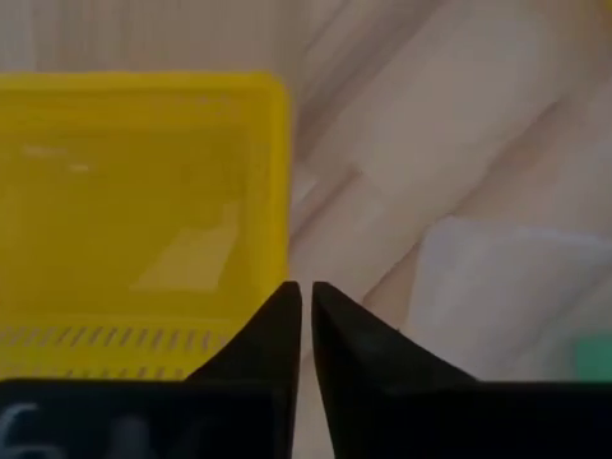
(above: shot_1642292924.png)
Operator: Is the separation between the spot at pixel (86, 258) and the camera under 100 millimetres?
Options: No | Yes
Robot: No
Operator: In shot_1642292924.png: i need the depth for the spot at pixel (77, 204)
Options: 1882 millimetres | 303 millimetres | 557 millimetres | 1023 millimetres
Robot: 303 millimetres
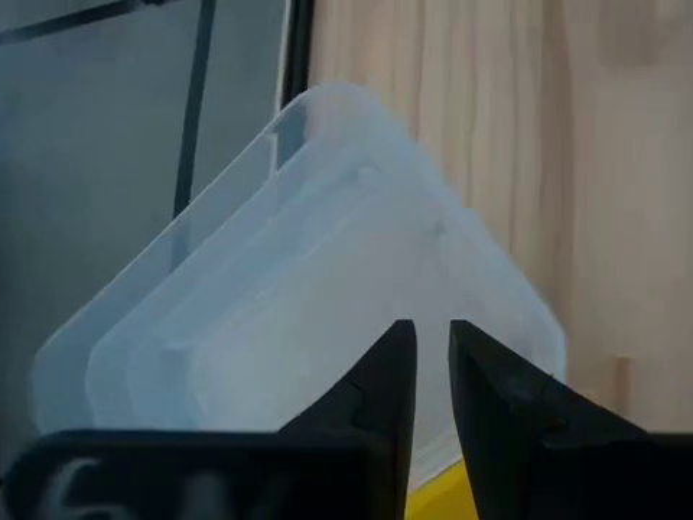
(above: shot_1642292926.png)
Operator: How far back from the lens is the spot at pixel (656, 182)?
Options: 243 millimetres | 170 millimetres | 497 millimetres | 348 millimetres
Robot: 348 millimetres
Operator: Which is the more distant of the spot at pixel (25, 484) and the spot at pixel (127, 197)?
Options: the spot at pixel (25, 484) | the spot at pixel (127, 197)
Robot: the spot at pixel (127, 197)
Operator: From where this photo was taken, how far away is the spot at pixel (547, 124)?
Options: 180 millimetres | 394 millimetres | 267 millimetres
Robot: 394 millimetres
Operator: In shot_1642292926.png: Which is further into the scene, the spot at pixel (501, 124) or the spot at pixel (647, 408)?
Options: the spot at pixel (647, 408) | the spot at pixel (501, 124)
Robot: the spot at pixel (501, 124)
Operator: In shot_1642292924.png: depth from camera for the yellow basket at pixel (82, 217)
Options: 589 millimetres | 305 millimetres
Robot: 305 millimetres
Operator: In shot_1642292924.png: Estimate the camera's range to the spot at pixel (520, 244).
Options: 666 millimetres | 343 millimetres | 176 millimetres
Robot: 343 millimetres
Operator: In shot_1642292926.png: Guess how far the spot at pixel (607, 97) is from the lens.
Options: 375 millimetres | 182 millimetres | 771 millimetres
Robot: 375 millimetres
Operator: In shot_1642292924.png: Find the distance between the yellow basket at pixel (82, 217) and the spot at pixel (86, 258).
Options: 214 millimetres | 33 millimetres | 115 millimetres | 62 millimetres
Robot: 33 millimetres
